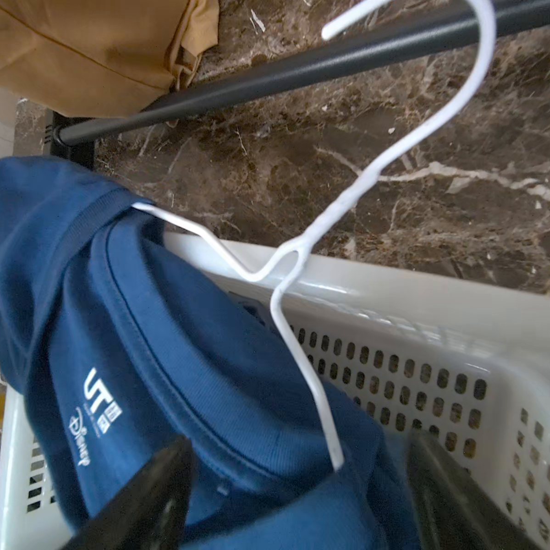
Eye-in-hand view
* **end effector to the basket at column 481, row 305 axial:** 12 mm
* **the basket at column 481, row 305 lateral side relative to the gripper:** right
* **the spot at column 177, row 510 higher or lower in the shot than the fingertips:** lower
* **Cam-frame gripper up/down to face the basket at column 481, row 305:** up
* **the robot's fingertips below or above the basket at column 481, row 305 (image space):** below
